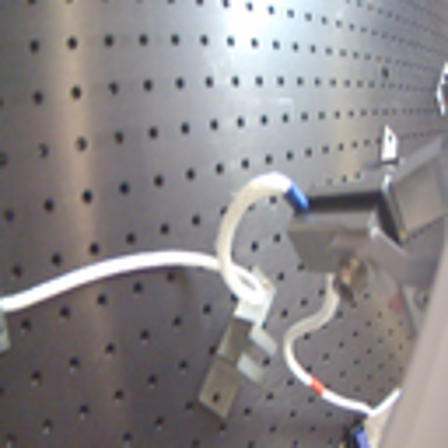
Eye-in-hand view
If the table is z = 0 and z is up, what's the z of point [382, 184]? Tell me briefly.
Measured up from the table, point [382, 184] is at 6.4 inches.
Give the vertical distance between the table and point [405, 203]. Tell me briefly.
Relative to the table, the height of point [405, 203] is 6.6 inches.
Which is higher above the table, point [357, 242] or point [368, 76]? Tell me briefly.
Of point [357, 242] and point [368, 76], point [357, 242] is higher.
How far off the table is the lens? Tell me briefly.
The lens's height over the table is 8.7 inches.
